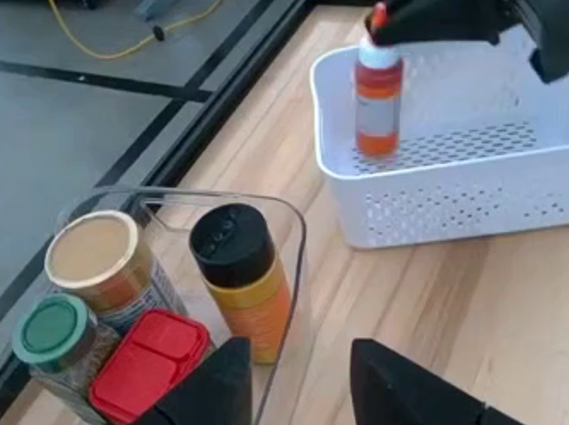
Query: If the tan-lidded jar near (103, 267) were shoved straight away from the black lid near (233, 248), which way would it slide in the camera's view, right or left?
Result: Left
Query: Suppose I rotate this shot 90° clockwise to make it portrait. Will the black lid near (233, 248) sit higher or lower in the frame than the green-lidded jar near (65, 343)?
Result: Lower
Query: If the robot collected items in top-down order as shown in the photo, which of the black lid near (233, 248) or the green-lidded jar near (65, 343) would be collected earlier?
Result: The black lid
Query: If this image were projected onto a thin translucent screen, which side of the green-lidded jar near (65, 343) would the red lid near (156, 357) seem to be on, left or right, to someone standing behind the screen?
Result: Left
